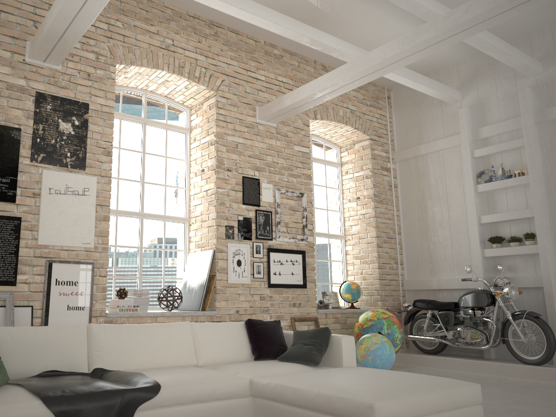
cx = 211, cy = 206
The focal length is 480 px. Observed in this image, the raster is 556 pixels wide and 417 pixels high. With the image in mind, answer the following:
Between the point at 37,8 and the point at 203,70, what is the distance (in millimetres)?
2177

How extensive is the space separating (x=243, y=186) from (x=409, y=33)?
2690 millimetres

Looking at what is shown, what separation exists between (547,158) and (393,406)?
18.2 ft

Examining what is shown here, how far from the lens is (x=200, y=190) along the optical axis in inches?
259

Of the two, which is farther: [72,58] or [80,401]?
[72,58]

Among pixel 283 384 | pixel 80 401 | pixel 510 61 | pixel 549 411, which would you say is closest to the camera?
pixel 80 401

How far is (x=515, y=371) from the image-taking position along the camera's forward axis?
6151 mm

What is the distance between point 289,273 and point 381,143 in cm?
327

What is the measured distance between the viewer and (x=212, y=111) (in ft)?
21.5

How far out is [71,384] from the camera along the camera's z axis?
2.99m

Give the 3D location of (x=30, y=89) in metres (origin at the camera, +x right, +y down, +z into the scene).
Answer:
(-1.91, -1.23, 5.11)

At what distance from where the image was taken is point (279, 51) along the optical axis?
736cm

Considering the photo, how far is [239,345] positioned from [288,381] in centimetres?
112

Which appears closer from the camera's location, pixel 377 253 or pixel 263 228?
pixel 263 228

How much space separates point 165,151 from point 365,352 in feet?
11.9

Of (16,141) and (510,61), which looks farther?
(510,61)

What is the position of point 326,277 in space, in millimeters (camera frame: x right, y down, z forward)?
(1927, 1195, 8128)

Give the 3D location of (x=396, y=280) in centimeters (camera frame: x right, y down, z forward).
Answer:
(308, 124, 806)

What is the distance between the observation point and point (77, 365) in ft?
11.8

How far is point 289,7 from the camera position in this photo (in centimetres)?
641

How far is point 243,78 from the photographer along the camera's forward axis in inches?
270

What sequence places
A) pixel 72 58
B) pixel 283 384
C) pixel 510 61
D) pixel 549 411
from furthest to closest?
pixel 510 61
pixel 72 58
pixel 549 411
pixel 283 384

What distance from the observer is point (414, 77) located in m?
7.04
